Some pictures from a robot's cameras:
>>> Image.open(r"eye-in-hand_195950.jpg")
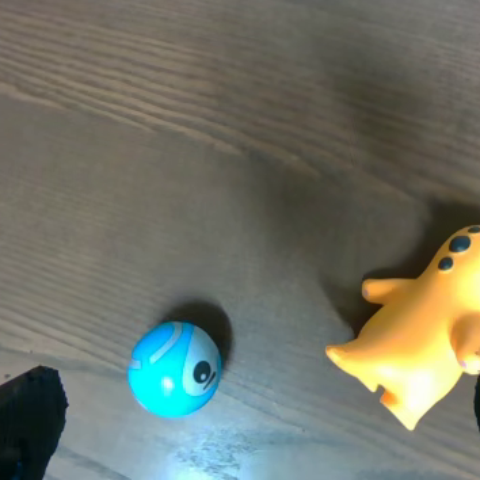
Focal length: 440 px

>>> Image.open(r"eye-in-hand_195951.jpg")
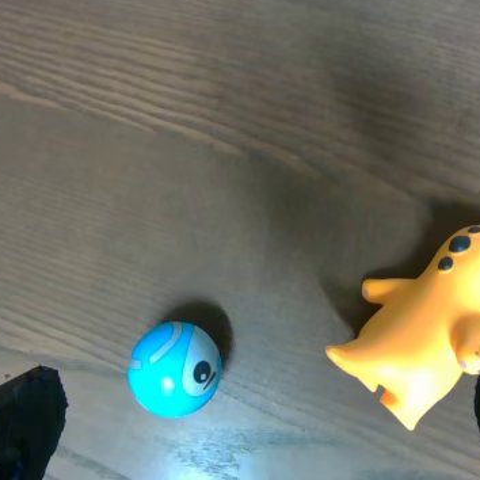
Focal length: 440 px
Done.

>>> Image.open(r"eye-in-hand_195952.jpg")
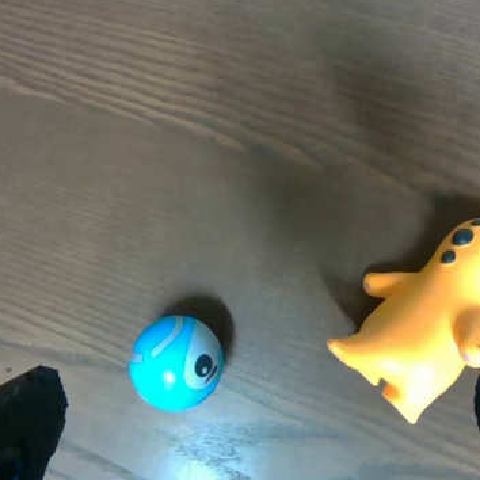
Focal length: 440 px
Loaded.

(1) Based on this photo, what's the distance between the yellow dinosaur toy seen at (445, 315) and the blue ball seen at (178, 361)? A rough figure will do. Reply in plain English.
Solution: 0.16 m or so.
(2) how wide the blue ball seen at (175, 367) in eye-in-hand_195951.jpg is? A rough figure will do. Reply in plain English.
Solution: 0.06 m wide.
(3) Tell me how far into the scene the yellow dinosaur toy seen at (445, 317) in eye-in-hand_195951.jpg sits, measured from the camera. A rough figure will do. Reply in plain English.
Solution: The depth is 0.26 m.
